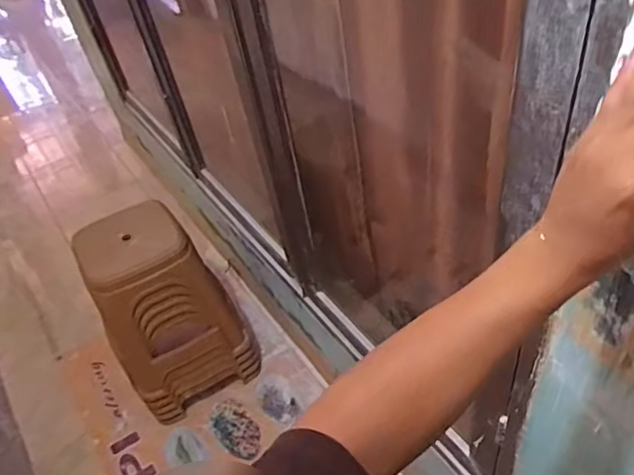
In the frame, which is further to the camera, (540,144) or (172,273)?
(172,273)

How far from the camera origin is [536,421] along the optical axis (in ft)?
2.532

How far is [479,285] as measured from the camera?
0.405 meters

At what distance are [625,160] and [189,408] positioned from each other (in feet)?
5.390

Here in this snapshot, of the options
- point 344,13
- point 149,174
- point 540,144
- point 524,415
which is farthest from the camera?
point 149,174

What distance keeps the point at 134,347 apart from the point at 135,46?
1.631 m

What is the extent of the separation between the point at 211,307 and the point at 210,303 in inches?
0.80

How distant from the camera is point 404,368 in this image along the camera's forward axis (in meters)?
0.405

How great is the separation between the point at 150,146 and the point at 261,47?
1487 millimetres

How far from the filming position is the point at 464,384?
1.296 feet

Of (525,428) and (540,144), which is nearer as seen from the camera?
(540,144)

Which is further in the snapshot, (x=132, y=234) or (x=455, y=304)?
(x=132, y=234)

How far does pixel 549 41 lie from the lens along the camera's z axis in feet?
1.573

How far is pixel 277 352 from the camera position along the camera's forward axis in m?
1.856

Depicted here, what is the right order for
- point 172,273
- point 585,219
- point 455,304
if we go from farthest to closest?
point 172,273 > point 455,304 > point 585,219

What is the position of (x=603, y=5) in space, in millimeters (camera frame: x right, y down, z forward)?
(221, -178, 418)

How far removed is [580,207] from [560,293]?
0.065 m

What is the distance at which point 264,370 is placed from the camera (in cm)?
180.8

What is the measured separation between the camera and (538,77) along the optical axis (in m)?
0.508

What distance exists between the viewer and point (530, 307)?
0.384 m

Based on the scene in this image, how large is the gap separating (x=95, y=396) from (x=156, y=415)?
0.242 meters

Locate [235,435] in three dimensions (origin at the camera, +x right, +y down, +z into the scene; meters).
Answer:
(-0.262, 0.643, 1.800)

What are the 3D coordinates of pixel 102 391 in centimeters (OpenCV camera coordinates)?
(-67.6, 49.5, 182.5)
